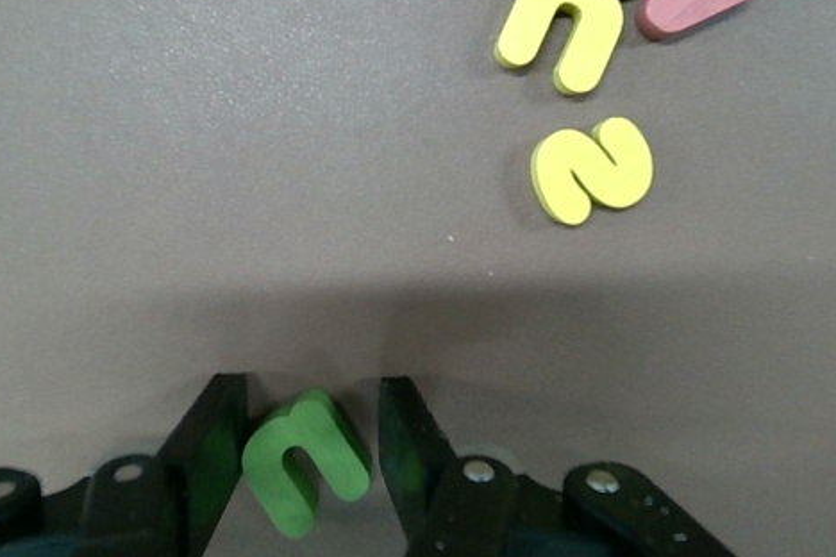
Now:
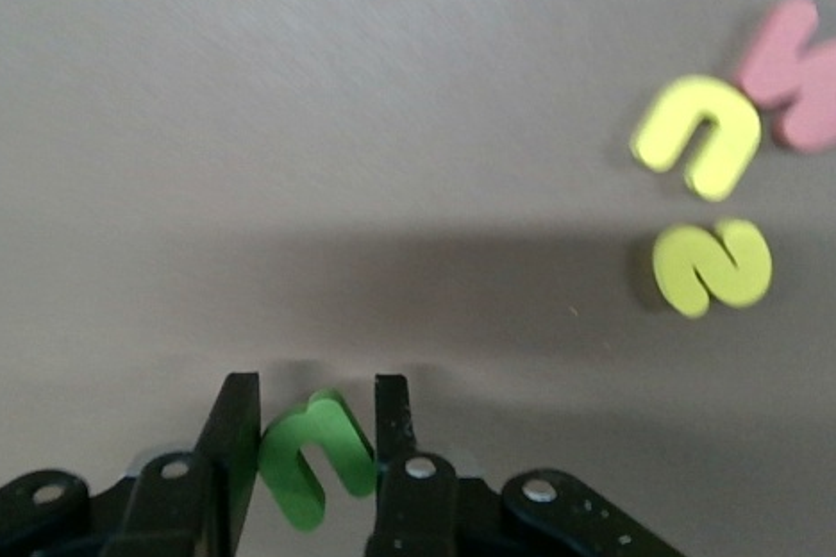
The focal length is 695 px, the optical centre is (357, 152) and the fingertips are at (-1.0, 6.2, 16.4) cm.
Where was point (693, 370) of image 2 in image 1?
[585, 289]
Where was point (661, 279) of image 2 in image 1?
[539, 189]
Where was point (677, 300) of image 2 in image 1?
[558, 210]
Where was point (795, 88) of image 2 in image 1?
out of view
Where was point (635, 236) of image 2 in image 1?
[507, 148]
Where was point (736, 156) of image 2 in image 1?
[602, 46]
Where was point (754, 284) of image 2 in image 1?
[636, 182]
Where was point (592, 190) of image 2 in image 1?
[459, 104]
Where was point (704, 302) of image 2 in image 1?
[586, 208]
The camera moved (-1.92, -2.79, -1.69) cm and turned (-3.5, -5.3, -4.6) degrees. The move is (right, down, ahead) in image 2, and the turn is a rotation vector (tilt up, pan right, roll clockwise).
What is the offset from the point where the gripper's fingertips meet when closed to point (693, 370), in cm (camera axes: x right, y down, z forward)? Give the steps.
Match in image 1: (585, 289)
Lens distortion: small
Without the rotation = (585, 289) rotated by (3.5, 5.3, 4.6) degrees = (645, 270)
Disparity in y = 270 − 370 = -100 px
Pixels from centre = 270 − 152 = 118 px
Depth = (focal length × move down − pixels from centre × move ahead) ÷ disparity = (695 × (-2.79) − 118 × (-1.69)) ÷ (-100) = (-1939.05 − (-199.42)) ÷ (-100) = -1739.63 ÷ (-100) = 17.4 cm
Right of the camera = (x − centre x) × depth ÷ focal length = (693 − 357) × 17.4 ÷ 695 = 8.4 cm
Down from the camera = (y − centre y) × depth ÷ focal length = (370 − 152) × 17.4 ÷ 695 = 5.5 cm
From the fingertips = (right, down, depth) − fingertips = (8.4, 5.5, 17.4) − (-1.0, 6.2, 16.4) = (9.4, -0.7, 1.0) cm
If I closed now, would that point be between the fingertips? no
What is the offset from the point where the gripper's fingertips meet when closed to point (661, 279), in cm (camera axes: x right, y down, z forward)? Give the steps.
Match in image 1: (539, 189)
Lens distortion: small
Without the rotation = (539, 189) rotated by (3.5, 5.3, 4.6) degrees = (607, 164)
Disparity in y = 164 − 279 = -115 px
Pixels from centre = 164 − 152 = 12 px
Depth = (focal length × move down − pixels from centre × move ahead) ÷ disparity = (695 × (-2.79) − 12 × (-1.69)) ÷ (-115) = (-1939.05 − (-20.28)) ÷ (-115) = -1918.77 ÷ (-115) = 16.7 cm
Right of the camera = (x − centre x) × depth ÷ focal length = (661 − 357) × 16.7 ÷ 695 = 7.3 cm
Down from the camera = (y − centre y) × depth ÷ focal length = (279 − 152) × 16.7 ÷ 695 = 3.1 cm
From the fingertips = (right, down, depth) − fingertips = (7.3, 3.1, 16.7) − (-1.0, 6.2, 16.4) = (8.3, -3.1, 0.3) cm
If I closed now, would that point be between the fingertips? no
